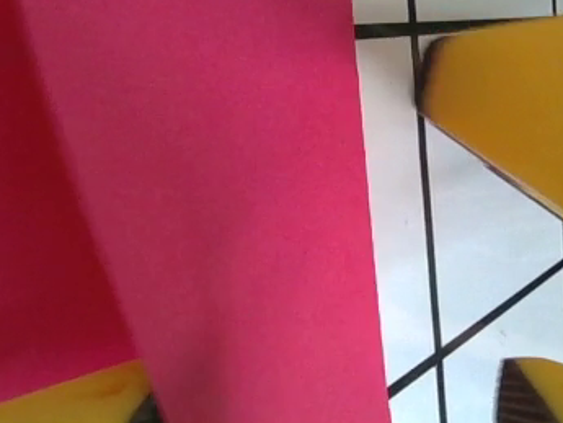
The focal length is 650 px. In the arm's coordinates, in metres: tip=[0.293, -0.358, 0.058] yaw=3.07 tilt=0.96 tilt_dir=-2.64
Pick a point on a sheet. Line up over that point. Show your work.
Sheet: pixel (178, 82)
Going straight down, the gripper lands at: (160, 329)
Gap right in the picture: about 0.004 m
Gap up in the picture: about 0.047 m
Picture right, in the arm's axes = (cos(yaw), sin(yaw)) = (cos(3.07), sin(3.07)) = (-0.997, 0.072)
Picture up, in the arm's axes = (-sin(yaw), cos(yaw)) = (-0.072, -0.997)
Move = gap right * picture right + gap up * picture up = 0.004 * (-0.997, 0.072) + 0.047 * (-0.072, -0.997) = (-0.007, -0.047) m
New position = tip + move = (0.293, -0.358) + (-0.007, -0.047) = (0.286, -0.405) m
Length of the move = sqrt((-0.007)^2 + (-0.047)^2) = 0.048 m
Lined up already (within 0.02 m)? 0.048 >= 0.02, so no
